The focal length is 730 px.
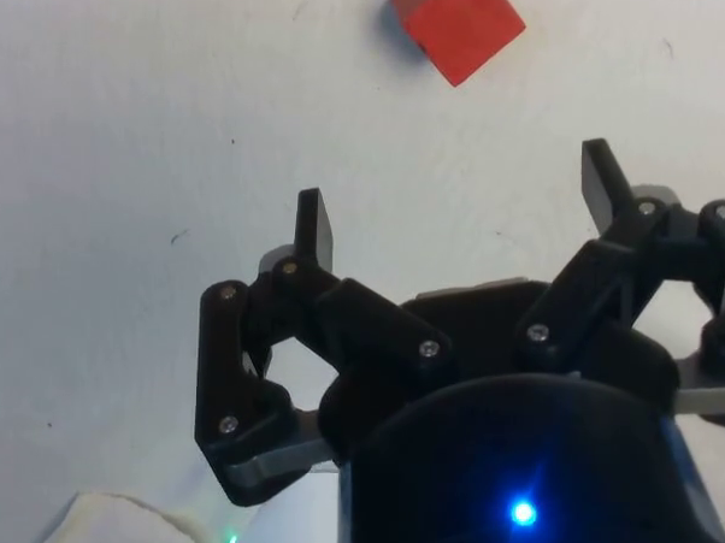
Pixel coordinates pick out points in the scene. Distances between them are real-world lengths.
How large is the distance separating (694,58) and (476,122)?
0.458 feet

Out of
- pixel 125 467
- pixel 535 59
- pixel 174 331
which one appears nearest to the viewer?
pixel 535 59

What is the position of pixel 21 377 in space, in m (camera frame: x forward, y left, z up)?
(0.562, 0.260, -0.081)

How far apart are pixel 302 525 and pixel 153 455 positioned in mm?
172

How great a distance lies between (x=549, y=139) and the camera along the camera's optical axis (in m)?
0.488

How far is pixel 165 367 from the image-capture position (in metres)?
0.571

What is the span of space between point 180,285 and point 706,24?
1.260 ft

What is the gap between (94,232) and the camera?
49.4cm

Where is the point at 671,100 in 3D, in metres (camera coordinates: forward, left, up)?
(0.481, -0.200, 0.111)

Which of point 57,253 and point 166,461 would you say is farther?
point 166,461

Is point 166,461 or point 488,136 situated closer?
point 488,136

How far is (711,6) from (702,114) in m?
0.072

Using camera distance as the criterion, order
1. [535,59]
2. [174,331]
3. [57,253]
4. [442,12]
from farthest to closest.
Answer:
[174,331]
[57,253]
[535,59]
[442,12]

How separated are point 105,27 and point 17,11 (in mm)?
46

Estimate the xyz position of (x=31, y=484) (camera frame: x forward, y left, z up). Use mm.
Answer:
(633, 284, -184)

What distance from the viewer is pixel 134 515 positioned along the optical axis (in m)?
0.661

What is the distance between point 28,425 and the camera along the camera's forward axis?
0.592 meters

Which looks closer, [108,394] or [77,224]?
[77,224]

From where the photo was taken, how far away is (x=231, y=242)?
20.05 inches

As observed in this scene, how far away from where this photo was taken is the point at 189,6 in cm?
41.5

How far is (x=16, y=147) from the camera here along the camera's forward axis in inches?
17.84

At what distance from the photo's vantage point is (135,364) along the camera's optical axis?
56.6 centimetres

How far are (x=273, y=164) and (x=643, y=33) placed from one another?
0.794 feet
